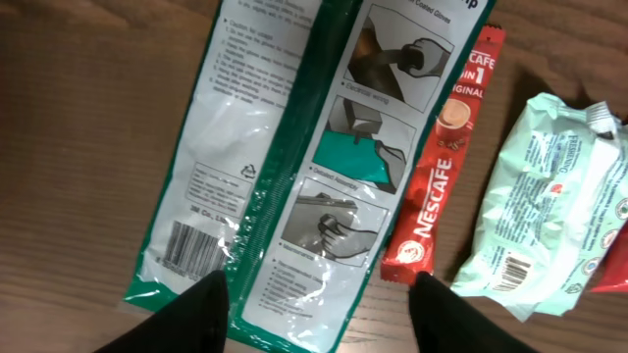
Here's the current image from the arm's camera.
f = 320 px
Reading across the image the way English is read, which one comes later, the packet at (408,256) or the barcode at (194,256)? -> The packet.
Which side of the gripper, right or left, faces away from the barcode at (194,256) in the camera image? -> Right.
